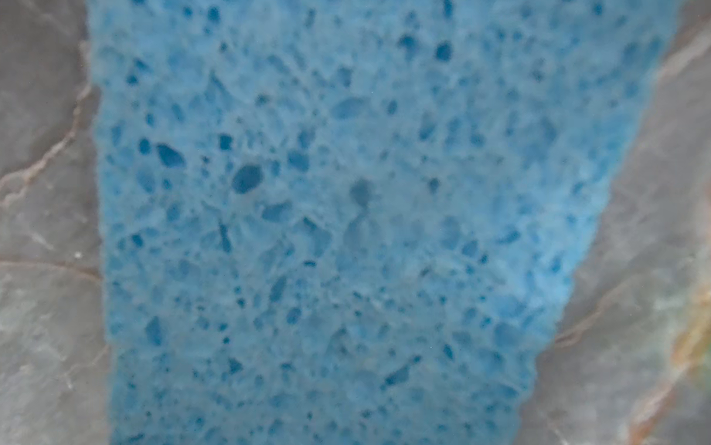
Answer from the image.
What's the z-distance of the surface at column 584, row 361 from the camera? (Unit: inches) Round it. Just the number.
4
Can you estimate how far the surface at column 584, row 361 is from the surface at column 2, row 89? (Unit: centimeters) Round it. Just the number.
13
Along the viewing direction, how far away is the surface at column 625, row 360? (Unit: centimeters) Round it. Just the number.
9
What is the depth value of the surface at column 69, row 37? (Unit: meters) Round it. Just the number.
0.06
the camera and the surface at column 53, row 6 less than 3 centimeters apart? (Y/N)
N.
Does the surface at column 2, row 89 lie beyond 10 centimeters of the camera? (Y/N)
N.
